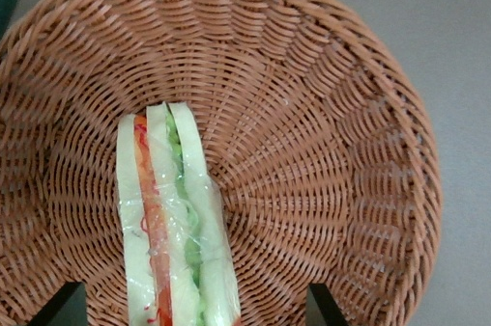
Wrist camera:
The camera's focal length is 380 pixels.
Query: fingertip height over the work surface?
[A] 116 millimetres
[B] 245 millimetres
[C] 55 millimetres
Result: A
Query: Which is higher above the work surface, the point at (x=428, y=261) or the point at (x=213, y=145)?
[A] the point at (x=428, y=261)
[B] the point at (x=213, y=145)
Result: A
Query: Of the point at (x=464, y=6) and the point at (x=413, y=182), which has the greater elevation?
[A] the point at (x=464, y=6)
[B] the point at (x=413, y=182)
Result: B
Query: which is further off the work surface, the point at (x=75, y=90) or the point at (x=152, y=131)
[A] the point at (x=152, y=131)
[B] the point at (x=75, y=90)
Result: A
